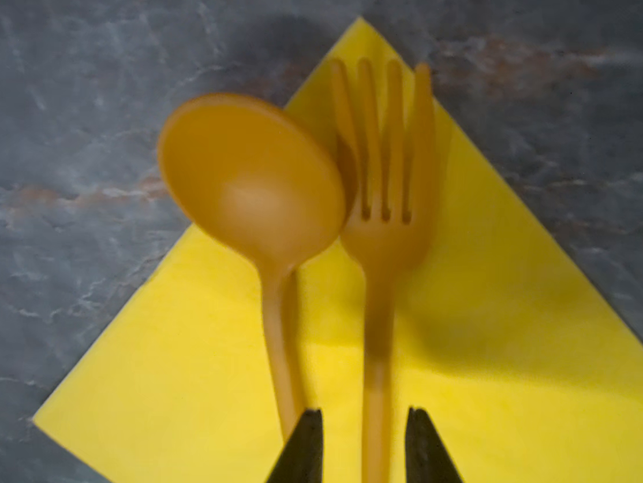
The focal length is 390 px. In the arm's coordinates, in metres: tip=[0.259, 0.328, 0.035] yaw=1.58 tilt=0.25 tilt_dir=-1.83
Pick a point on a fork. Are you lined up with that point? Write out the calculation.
Fork: at (378, 296)
Where the gripper would land: (371, 380)
Offset right in the picture ≈ 0.001 m
Offset up in the picture ≈ 0.026 m
Picture right, in the arm's axes = (cos(yaw), sin(yaw)) = (cos(1.58), sin(1.58)) = (-0.009, 1.000)
Picture up, in the arm's axes = (-sin(yaw), cos(yaw)) = (-1.000, -0.009)
Move = offset right · picture right + offset up · picture up = 0.001 · (-0.009, 1.000) + 0.026 · (-1.000, -0.009) = (-0.026, 0.001) m
New position = tip + move = (0.259, 0.328) + (-0.026, 0.001) = (0.233, 0.329) m
Length of the move = √((-0.026)² + 0.001²) = 0.026 m
Lined up (within 0.02 m)? 0.026 ≥ 0.02, so no
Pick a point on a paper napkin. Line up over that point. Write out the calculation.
Paper napkin: at (522, 385)
Where the gripper would land: (371, 380)
Offset right in the picture ≈ 0.039 m
Offset up in the picture ≈ 0.003 m
Picture right, in the arm's axes = (cos(yaw), sin(yaw)) = (cos(1.58), sin(1.58)) = (-0.009, 1.000)
Picture up, in the arm's axes = (-sin(yaw), cos(yaw)) = (-1.000, -0.009)
Move = offset right · picture right + offset up · picture up = 0.039 · (-0.009, 1.000) + 0.003 · (-1.000, -0.009) = (-0.003, 0.039) m
New position = tip + move = (0.259, 0.328) + (-0.003, 0.039) = (0.256, 0.367) m
Length of the move = √((-0.003)² + 0.039²) = 0.039 m
Lined up to begin with (within 0.02 m)? 0.039 ≥ 0.02, so no
